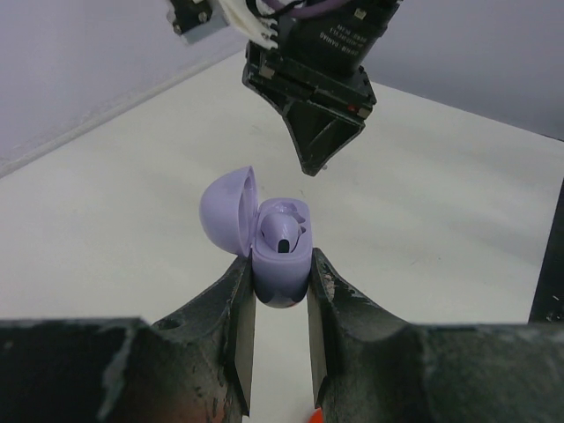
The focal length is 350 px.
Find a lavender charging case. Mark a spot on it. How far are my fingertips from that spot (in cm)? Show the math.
Where the fingertips would meet: pixel (281, 255), depth ≈ 14.9 cm
Lavender charging case: pixel (273, 231), depth ≈ 11.2 cm
Ahead = object depth - fingertip depth = 11.2 - 14.9 = -3.7 cm
Right of the fingertips ≈ -0.2 cm
Down from the fingertips ≈ -1.3 cm
Distance = √(ahead² + right² + down²) = √((-3.7)² + (-0.2)² + (-1.3)²) = 3.9 cm
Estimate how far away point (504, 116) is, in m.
0.68
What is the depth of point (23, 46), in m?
0.48
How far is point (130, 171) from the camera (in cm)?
52.6
